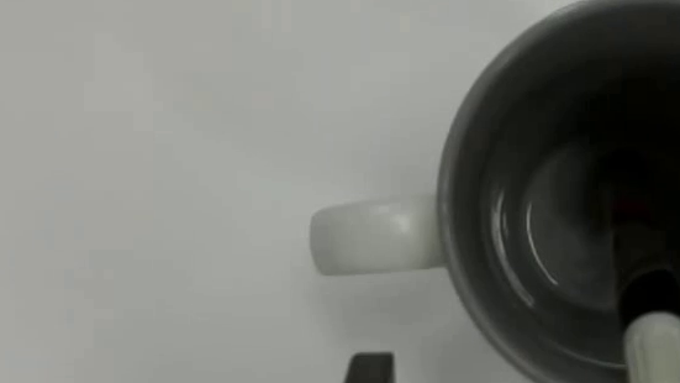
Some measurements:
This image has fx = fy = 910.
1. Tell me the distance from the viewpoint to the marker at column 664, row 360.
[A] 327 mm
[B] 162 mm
[B] 162 mm
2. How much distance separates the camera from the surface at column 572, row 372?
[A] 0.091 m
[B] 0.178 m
[B] 0.178 m
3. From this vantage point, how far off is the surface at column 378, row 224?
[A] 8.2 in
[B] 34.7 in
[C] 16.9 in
[A] 8.2 in
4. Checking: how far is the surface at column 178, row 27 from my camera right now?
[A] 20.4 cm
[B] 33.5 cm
[B] 33.5 cm
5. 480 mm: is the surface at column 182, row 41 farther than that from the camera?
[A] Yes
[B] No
[B] No
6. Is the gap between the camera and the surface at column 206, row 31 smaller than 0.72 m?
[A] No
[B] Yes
[B] Yes
